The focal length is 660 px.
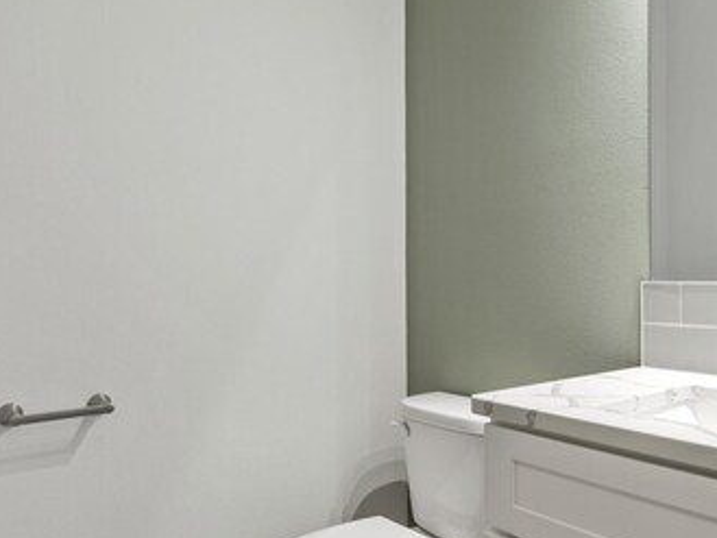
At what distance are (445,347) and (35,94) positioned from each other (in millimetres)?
1163

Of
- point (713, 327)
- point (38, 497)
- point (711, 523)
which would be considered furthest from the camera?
point (38, 497)

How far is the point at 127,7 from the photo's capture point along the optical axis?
5.21 ft

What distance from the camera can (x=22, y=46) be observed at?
147 centimetres

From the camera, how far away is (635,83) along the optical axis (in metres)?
1.39

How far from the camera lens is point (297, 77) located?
1.83m

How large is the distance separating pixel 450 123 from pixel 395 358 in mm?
717

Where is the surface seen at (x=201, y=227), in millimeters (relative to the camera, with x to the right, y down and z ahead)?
(-375, -98, 1669)

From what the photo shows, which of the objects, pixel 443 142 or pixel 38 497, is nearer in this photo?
pixel 38 497

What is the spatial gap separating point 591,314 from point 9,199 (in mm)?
1273

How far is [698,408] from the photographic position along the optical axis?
1.07 metres

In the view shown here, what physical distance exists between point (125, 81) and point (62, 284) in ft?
1.57

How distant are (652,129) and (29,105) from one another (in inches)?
51.8

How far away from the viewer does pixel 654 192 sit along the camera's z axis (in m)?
1.37

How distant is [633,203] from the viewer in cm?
140

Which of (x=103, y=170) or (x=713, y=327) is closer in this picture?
(x=713, y=327)

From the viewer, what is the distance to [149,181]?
1.60 meters

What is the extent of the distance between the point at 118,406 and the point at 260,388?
13.6 inches

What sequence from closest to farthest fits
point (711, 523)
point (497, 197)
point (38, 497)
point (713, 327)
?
point (711, 523) → point (713, 327) → point (38, 497) → point (497, 197)

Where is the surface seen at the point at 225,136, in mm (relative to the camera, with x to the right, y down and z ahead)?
(-324, -329, 1710)

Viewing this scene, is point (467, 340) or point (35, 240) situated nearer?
point (35, 240)

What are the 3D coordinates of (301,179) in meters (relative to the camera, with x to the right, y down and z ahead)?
(-0.15, -0.24, 1.82)

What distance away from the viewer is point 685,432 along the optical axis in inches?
29.8
